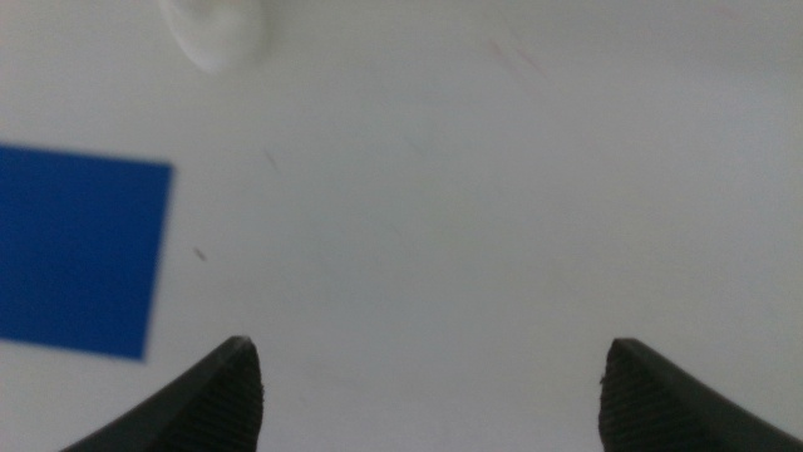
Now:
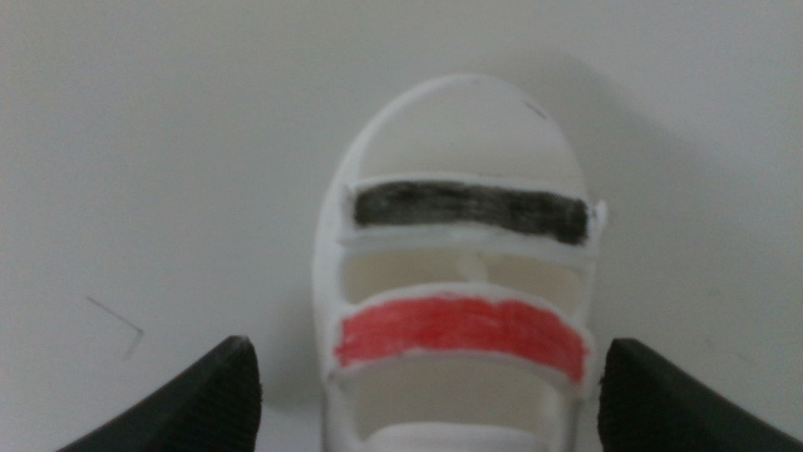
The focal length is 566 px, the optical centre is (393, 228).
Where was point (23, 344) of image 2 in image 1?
[70, 45]
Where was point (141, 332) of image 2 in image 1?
[110, 23]
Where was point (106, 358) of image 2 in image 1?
[100, 37]
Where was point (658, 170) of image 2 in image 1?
out of view
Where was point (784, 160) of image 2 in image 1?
out of view
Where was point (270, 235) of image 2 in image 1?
out of view
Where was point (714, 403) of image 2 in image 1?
on the gripper
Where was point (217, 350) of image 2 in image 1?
on the gripper
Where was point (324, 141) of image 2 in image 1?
out of view
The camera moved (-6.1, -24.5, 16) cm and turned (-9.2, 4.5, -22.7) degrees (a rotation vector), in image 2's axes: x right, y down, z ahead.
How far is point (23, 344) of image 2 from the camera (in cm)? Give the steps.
In image 1: (70, 45)
Lens distortion: small
Corrected for the turn = (70, 45) rotated by (9.2, -4.5, 22.7) degrees = (107, -211)
Disparity in y = -211 - 344 = -555 px
Pixels from centre = -211 - 228 = -439 px
Depth = (focal length * move down - pixels from centre * move ahead) / disparity = (566 * (-24.5) - (-439) * 16) / (-555) = (-13867 - (-7024)) / (-555) = -6843 / (-555) = 12.3 cm
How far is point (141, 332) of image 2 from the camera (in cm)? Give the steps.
In image 1: (110, 23)
Lens distortion: small
Corrected for the turn = (110, 23) rotated by (9.2, -4.5, 22.7) degrees = (159, -215)
Disparity in y = -215 - 332 = -547 px
Pixels from centre = -215 - 228 = -443 px
Depth = (focal length * move down - pixels from centre * move ahead) / disparity = (566 * (-24.5) - (-443) * 16) / (-547) = (-13867 - (-7088)) / (-547) = -6779 / (-547) = 12.4 cm
